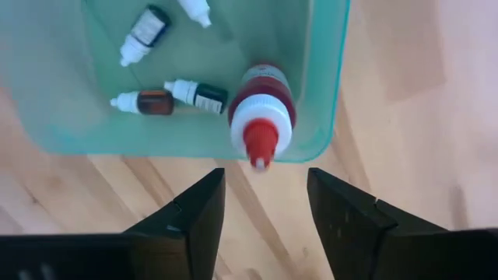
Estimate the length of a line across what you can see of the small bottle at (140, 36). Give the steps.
Real size ≈ 1.6 cm
Edges: (132, 30), (152, 45)
Size in the image = √((152 - 132)² + (45 - 30)²) = 25 px
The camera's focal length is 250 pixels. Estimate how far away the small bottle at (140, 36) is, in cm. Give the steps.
Depth = focal length × real size / size in the image = 250 × 1.6 / 25 = 16.0 cm
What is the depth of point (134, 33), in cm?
17.2
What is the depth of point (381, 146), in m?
0.214
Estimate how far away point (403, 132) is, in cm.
20.7
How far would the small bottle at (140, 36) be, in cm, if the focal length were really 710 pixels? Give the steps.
Depth = focal length × real size / size in the image = 710 × 1.6 / 25 = 45.4 cm
